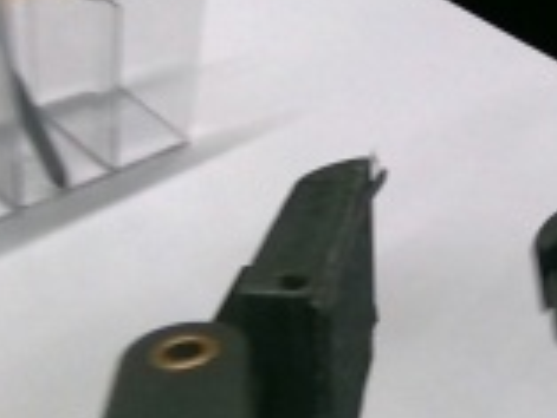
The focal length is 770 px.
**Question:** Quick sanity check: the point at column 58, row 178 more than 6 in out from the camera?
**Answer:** yes

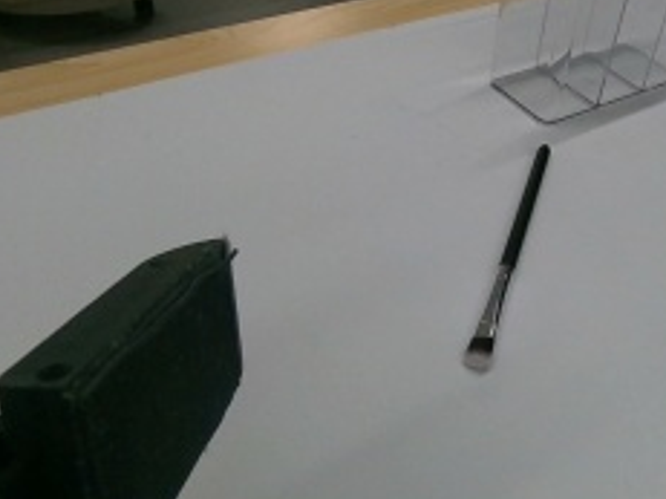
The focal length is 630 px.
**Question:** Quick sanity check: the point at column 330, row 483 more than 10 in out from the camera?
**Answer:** no

